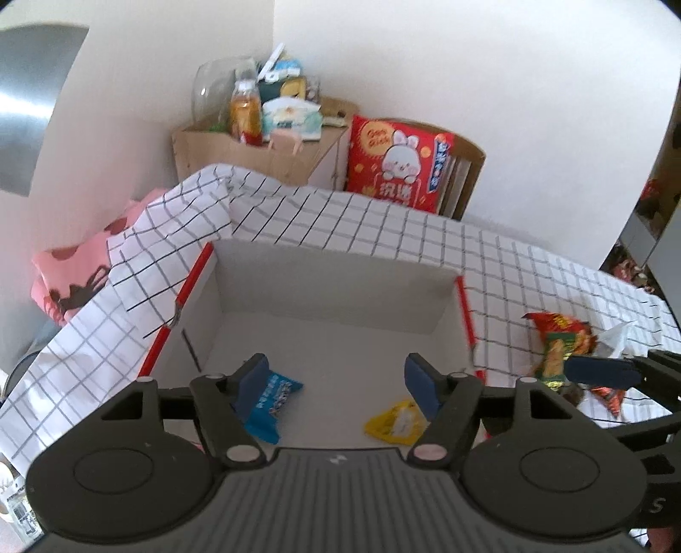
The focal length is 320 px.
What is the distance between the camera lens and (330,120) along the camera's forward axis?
2.909 feet

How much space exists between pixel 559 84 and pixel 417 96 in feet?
1.76

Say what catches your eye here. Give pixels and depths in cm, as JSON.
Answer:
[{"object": "blue snack packet", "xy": [273, 404], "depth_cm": 27.7}, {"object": "large red rabbit-print bag", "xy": [396, 166], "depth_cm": 98.5}, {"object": "yellow snack packet", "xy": [394, 421], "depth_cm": 28.0}]

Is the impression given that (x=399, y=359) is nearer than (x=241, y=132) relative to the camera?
Yes

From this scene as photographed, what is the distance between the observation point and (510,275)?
50.1 cm

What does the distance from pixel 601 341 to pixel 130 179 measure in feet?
2.87

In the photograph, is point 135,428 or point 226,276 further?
point 226,276

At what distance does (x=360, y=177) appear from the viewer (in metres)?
1.03

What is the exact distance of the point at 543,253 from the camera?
1.852 ft

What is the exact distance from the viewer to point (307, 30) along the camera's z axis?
854mm

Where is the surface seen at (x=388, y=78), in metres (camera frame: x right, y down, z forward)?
(0.171, -0.712, 0.928)

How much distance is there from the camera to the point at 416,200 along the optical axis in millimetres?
1046

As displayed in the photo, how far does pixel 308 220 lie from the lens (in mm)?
553

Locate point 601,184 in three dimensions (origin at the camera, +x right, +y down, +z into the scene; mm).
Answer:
(1065, -408, 923)

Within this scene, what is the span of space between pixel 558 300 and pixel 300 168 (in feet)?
1.82

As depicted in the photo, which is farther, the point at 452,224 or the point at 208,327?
the point at 452,224

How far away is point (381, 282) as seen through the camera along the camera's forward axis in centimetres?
34.8

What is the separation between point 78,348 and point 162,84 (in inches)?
22.38
